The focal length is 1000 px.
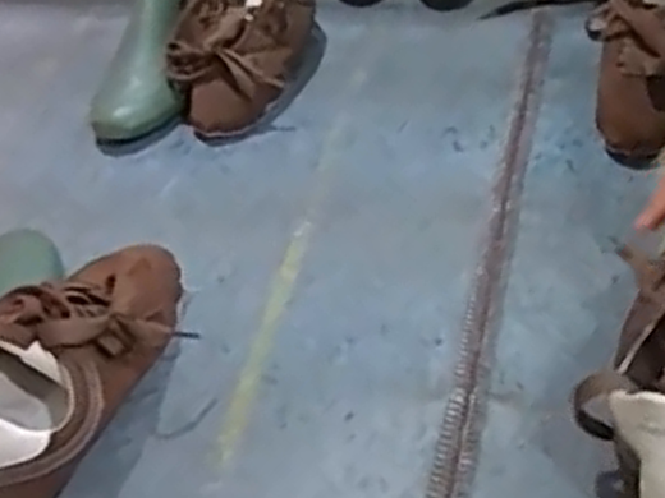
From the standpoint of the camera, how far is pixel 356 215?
0.82m

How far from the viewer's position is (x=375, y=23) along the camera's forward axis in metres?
1.07

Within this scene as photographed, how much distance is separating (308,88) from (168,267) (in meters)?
0.29

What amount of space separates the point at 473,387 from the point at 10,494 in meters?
0.29

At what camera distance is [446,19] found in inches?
41.77

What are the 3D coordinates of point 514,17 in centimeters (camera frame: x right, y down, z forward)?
(19.2, -24.4, 103.4)

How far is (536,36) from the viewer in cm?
100.2

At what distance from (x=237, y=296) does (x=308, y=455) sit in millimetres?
172

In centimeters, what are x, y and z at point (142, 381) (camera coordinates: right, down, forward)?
(-13.0, 9.2, 71.5)

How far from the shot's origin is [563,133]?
864 mm

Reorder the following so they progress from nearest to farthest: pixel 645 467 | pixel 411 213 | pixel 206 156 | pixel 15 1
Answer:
pixel 645 467, pixel 411 213, pixel 206 156, pixel 15 1

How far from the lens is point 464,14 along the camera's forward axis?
1.06 metres

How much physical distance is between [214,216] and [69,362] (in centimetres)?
24.2

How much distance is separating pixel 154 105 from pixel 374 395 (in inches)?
16.63

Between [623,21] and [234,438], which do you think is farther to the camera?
[623,21]

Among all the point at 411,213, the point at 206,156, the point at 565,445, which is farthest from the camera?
the point at 206,156

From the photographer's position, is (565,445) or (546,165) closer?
(565,445)

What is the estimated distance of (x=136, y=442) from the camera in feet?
2.23

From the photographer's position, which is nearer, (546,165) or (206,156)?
(546,165)

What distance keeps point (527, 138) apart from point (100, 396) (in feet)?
1.40

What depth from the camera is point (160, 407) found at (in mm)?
699

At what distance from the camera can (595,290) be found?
2.302 feet

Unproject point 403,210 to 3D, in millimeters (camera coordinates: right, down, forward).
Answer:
(59, -32, 819)
